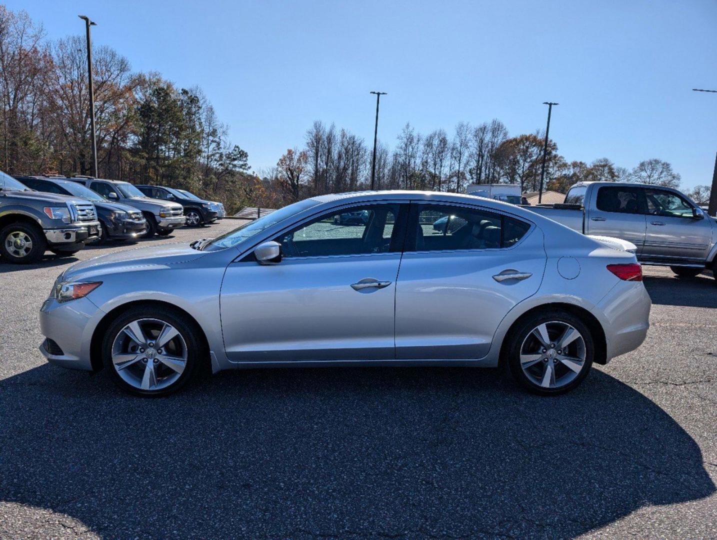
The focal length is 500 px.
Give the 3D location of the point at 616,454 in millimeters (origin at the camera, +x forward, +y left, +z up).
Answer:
(3133, -1604, -1148)

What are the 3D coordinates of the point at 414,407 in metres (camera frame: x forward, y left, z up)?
(3.75, -0.42, -1.02)

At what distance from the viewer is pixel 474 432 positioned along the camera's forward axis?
337 cm

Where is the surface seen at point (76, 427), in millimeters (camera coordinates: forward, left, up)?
(3273, 1832, -1024)

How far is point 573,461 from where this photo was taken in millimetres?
3025

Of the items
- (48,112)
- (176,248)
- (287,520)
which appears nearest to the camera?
(287,520)

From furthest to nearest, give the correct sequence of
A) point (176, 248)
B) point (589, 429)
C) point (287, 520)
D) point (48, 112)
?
point (48, 112)
point (176, 248)
point (589, 429)
point (287, 520)

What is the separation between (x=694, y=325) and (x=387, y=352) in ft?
16.5

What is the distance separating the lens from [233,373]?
4320mm

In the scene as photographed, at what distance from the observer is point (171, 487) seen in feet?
8.68

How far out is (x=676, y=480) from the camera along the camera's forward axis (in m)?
2.85

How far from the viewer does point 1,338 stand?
16.7 ft

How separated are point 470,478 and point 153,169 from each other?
5211 centimetres

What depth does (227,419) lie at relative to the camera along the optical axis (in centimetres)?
346

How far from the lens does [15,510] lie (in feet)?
7.91

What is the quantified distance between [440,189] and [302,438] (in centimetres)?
7511

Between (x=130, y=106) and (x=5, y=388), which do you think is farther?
(x=130, y=106)

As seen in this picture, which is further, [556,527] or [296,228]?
[296,228]

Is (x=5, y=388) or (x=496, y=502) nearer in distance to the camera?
(x=496, y=502)

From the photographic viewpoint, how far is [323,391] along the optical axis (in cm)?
402

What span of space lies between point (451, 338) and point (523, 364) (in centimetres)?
62

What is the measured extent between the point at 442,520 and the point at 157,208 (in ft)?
52.5

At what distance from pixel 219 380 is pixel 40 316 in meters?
1.44
